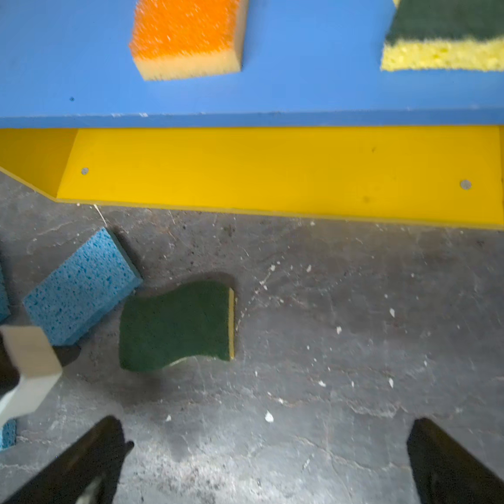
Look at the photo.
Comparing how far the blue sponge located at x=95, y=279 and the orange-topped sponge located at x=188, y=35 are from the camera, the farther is the blue sponge.
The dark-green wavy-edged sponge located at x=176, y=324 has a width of 6 centimeters.
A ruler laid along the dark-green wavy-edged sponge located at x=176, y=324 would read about 11 centimeters.
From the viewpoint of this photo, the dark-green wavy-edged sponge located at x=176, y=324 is 28 centimeters away.
